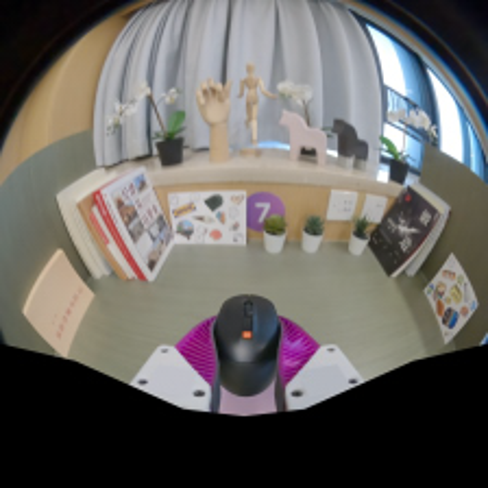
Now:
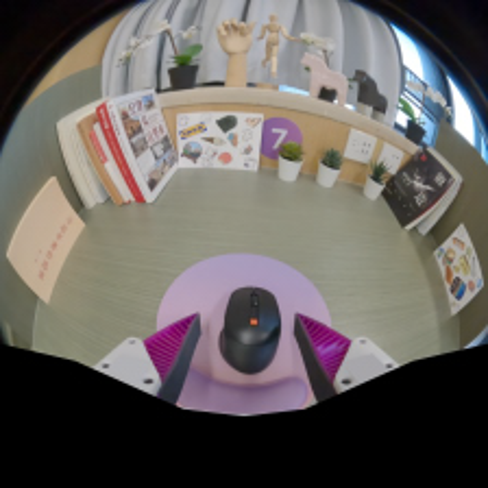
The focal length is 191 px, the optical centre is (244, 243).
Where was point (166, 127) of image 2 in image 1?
[159, 206]
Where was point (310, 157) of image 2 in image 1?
[294, 226]
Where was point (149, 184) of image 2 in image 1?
[148, 265]
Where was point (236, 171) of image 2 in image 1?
[226, 245]
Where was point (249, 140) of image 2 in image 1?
[235, 217]
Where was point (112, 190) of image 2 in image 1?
[116, 267]
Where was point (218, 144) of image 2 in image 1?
[208, 222]
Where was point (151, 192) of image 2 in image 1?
[151, 272]
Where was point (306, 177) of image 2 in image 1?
[291, 245]
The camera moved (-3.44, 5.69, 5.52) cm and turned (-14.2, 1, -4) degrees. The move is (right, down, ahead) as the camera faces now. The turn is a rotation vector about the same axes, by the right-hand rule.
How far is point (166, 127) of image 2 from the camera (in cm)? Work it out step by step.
Same point in image 1: (159, 206)
Lens distortion: too large to triangulate
Estimated depth ≈ 38.9 cm
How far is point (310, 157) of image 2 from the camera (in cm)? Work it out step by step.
Same point in image 1: (294, 226)
Lens distortion: too large to triangulate
Estimated depth ≈ 44.5 cm
